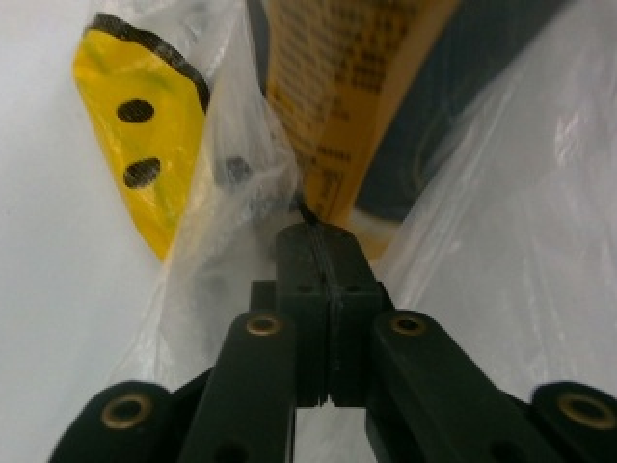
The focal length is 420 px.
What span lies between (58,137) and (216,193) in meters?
0.085

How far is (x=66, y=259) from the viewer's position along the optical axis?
0.137 m

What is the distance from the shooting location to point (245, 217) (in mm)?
113

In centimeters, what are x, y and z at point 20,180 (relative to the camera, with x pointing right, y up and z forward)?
(-10.8, 1.9, 14.7)

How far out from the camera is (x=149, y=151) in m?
0.127

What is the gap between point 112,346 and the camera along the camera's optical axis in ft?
0.418

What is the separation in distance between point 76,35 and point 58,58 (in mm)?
15

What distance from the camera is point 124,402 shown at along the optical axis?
0.188ft

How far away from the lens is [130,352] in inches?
4.76

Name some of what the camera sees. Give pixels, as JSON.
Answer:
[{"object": "bottle label", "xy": [351, 87]}]

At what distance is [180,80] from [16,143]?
0.071 metres

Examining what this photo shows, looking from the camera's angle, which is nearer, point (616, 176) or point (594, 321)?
point (594, 321)

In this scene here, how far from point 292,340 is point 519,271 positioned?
11.1cm

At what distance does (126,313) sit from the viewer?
0.131m

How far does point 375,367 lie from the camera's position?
0.243ft

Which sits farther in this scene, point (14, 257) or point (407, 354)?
point (14, 257)

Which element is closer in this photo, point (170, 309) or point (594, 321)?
point (170, 309)

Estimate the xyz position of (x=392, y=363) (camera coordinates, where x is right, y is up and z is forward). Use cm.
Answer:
(1.3, -2.0, 6.5)
